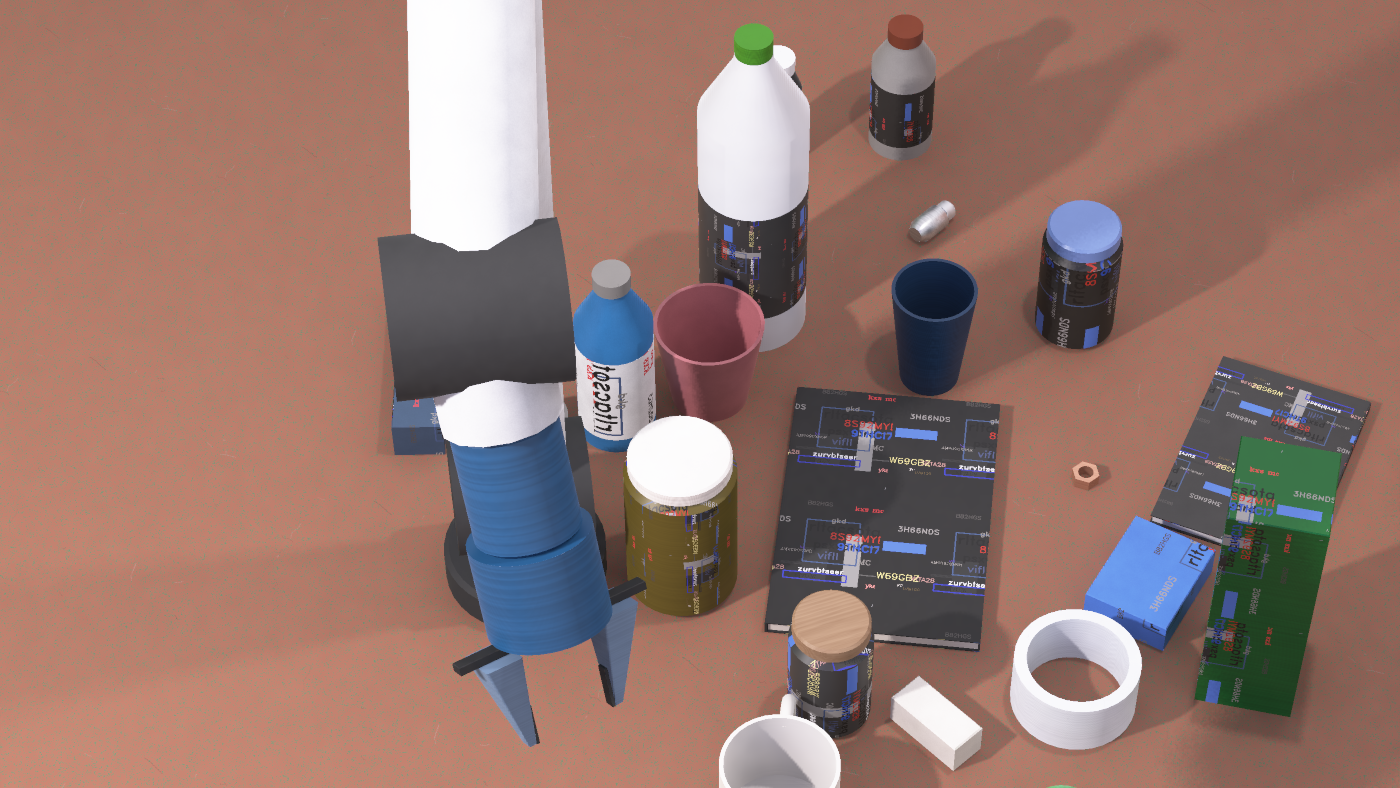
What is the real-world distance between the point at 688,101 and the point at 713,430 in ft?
1.736

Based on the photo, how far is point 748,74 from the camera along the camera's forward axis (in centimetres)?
247.3

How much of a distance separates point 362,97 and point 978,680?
817 mm

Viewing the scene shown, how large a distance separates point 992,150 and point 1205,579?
49.5 centimetres

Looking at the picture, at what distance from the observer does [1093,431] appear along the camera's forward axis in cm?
261.1

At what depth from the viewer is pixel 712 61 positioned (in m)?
2.900

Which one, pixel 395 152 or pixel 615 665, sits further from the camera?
pixel 395 152

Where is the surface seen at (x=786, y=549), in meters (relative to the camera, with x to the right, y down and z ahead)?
(0.067, 0.121, 2.520)

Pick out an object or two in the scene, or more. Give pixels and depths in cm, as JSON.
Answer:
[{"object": "cup", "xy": [709, 348], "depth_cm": 264.7}]

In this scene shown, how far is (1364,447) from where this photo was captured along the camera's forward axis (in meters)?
2.598

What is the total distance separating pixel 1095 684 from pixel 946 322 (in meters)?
0.314

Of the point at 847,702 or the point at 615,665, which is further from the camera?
the point at 847,702

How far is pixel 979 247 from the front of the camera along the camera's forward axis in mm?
2746

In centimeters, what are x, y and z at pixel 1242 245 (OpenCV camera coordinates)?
(45.9, -12.6, 274.5)

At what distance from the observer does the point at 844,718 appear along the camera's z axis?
2394 millimetres

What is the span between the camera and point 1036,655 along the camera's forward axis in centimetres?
244.4

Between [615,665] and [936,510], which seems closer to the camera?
[615,665]

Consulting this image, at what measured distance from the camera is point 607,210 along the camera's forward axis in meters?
2.779
